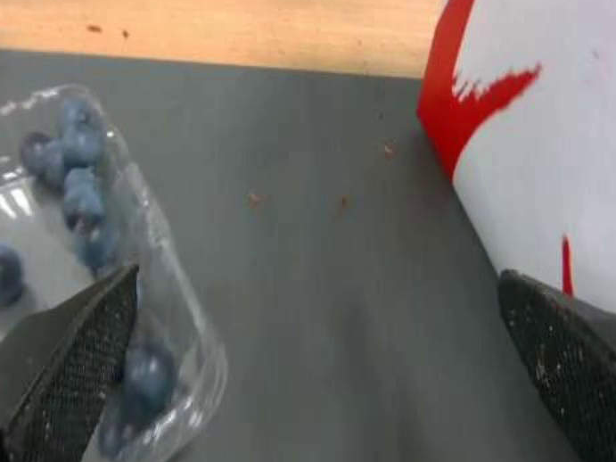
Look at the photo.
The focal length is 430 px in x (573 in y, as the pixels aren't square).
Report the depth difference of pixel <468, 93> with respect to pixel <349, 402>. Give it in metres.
0.055 m
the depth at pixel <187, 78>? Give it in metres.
0.341 m
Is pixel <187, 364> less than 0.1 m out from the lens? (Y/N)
N
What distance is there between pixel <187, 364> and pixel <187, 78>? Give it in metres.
0.216 m
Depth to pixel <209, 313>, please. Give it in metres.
0.197 m
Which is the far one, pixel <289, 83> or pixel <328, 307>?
pixel <289, 83>
